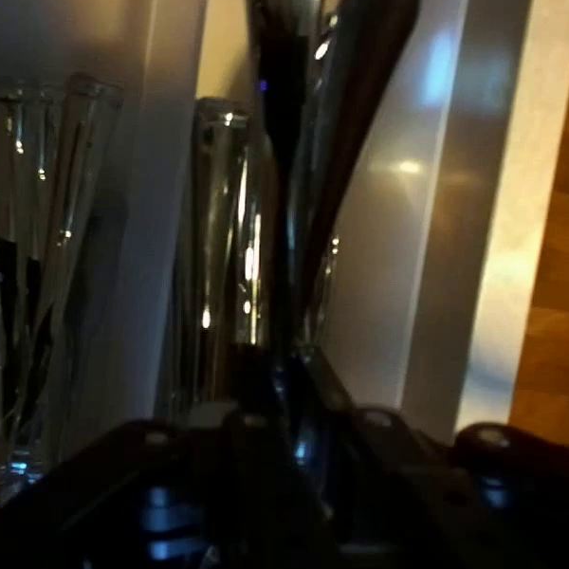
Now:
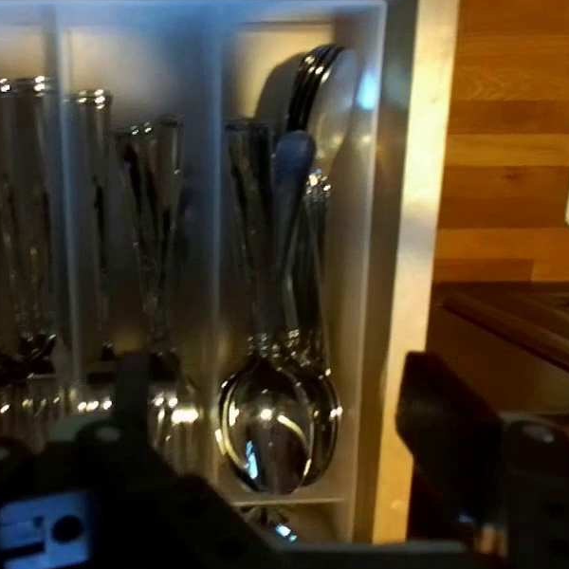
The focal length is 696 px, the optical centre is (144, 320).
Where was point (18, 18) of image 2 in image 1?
out of view
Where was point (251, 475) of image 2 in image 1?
out of view
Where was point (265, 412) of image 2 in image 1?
out of view
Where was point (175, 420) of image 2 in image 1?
out of view
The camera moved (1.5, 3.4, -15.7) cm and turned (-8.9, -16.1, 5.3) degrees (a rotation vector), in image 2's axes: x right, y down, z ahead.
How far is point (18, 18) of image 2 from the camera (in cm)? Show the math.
In image 1: out of view, so can't triangulate
Depth by eye ≈ 32.9 cm
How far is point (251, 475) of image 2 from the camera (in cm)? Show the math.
In image 1: out of view, so can't triangulate
Depth by eye ≈ 36.2 cm
